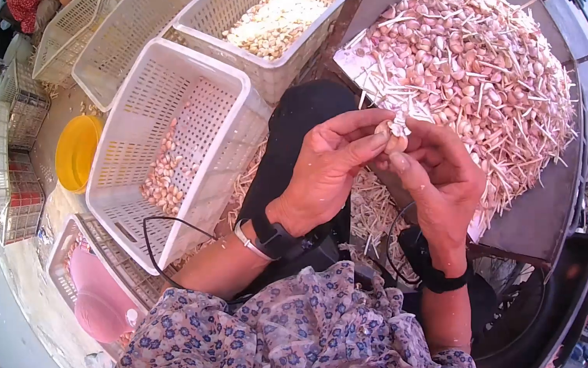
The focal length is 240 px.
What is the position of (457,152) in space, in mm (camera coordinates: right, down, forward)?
(126, -26, 153)

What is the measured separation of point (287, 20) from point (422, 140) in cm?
78.1

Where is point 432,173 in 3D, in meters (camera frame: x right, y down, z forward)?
(0.135, -0.011, 0.205)

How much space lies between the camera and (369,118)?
0.200 meters

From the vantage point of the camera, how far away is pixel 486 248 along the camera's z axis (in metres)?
0.423

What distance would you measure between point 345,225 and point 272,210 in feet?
0.590

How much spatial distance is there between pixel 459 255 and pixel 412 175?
9.4 cm

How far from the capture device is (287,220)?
225 mm

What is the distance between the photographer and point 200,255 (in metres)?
0.250

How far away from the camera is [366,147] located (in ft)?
0.634

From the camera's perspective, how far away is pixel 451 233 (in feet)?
0.538

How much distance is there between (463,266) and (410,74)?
402 mm

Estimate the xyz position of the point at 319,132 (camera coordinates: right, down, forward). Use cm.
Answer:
(2.3, -4.8, 21.8)

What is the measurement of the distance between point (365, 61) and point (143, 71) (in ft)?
1.860

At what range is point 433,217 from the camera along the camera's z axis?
0.533 feet

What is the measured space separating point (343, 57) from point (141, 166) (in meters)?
0.726

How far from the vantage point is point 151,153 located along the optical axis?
2.456 ft

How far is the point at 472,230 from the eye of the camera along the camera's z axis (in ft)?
1.484
